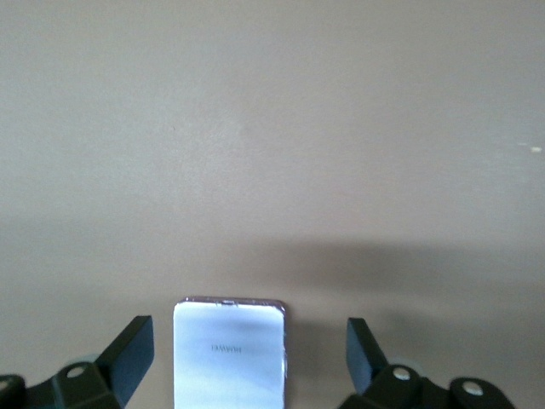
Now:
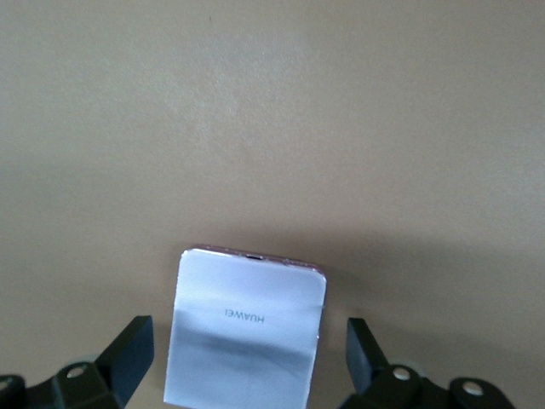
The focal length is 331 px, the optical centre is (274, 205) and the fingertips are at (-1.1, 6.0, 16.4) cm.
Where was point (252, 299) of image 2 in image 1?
[230, 335]
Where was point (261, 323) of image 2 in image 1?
[239, 352]
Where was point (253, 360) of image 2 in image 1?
[237, 381]
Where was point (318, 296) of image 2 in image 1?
[278, 328]
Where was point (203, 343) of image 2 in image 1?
[197, 372]
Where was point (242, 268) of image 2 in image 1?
[219, 313]
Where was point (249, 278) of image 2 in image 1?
[225, 320]
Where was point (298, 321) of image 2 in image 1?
[266, 348]
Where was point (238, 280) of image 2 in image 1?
[217, 323]
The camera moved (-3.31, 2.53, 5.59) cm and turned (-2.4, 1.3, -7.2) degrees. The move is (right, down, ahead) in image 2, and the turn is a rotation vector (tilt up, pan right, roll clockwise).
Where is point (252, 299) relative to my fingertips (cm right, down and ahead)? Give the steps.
In image 1: (230, 335)
Lens distortion: small
Corrected for the turn = (230, 335) rotated by (2.4, -1.3, 7.2) degrees = (208, 313)
Disparity in x = 208 - 252 = -44 px
Pixels from centre = 208 - 274 = -66 px
Depth = (focal length * move right - pixels from centre * move ahead) / disparity = (331 * (-3.31) - (-66) * 5.59) / (-44) = (-1095.61 - (-368.94)) / (-44) = -726.67 / (-44) = 16.5 cm
Right of the camera = (x - centre x) * depth / focal length = (252 - 274) * 16.5 / 331 = -1.1 cm
Down from the camera = (y - centre y) * depth / focal length = (299 - 205) * 16.5 / 331 = 4.7 cm
From the fingertips = (right, down, depth) - fingertips = (-1.1, 4.7, 16.5) - (-1.1, 6.0, 16.4) = (0.0, -1.3, 0.1) cm
If I closed now, would that point be between the fingertips? maybe
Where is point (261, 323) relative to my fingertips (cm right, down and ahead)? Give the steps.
In image 1: (239, 352)
Lens distortion: small
Corrected for the turn = (239, 352) rotated by (2.4, -1.3, 7.2) degrees = (215, 330)
Disparity in x = 215 - 261 = -46 px
Pixels from centre = 215 - 274 = -59 px
Depth = (focal length * move right - pixels from centre * move ahead) / disparity = (331 * (-3.31) - (-59) * 5.59) / (-46) = (-1095.61 - (-329.81)) / (-46) = -765.8 / (-46) = 16.6 cm
Right of the camera = (x - centre x) * depth / focal length = (261 - 274) * 16.6 / 331 = -0.7 cm
Down from the camera = (y - centre y) * depth / focal length = (323 - 205) * 16.6 / 331 = 5.9 cm
From the fingertips = (right, down, depth) - fingertips = (-0.7, 5.9, 16.6) - (-1.1, 6.0, 16.4) = (0.4, -0.1, 0.2) cm
If I closed now, would that point be between the fingertips? yes
